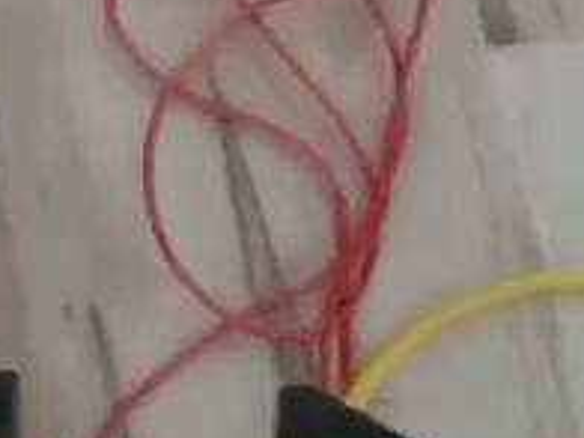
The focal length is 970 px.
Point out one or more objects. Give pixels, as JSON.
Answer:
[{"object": "thin red cord", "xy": [269, 165]}]

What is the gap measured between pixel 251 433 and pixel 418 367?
1.61 inches

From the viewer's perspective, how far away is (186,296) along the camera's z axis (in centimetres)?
21.0

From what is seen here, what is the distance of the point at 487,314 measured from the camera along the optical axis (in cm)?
23.2

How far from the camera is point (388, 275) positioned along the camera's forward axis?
0.745 ft

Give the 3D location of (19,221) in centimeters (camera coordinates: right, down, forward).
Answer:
(-5.9, 0.1, 20.2)

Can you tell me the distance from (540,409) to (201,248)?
8.4 centimetres

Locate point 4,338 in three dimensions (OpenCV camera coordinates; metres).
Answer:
(-0.060, 0.025, 0.195)

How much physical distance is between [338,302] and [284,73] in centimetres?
5.5

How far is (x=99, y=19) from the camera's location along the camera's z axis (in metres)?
0.220

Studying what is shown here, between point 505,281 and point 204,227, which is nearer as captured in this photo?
point 204,227

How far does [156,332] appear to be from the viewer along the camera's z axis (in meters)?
0.206

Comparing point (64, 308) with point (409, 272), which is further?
point (409, 272)

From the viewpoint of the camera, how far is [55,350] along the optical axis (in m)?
0.198

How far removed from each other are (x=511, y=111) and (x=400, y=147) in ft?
0.099

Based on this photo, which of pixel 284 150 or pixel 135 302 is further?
pixel 284 150

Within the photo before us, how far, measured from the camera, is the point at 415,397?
22.2cm

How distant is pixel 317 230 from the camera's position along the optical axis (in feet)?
0.735
